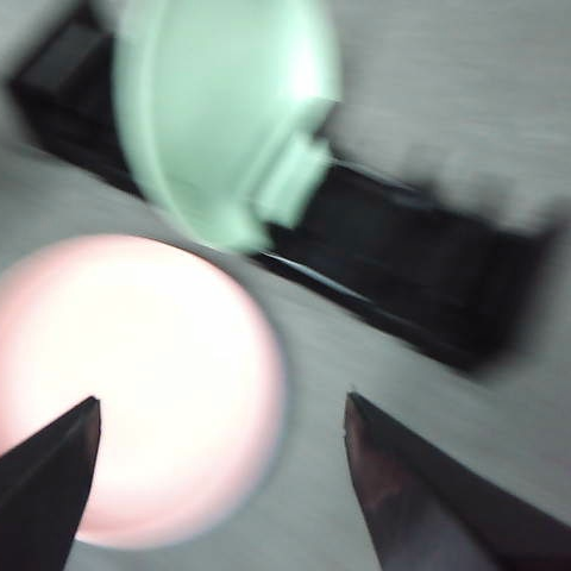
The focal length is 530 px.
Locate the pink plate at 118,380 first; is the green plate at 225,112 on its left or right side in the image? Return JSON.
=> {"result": "right"}
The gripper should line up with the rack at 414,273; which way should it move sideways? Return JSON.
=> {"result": "right"}
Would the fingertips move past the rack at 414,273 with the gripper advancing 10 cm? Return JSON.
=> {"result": false}
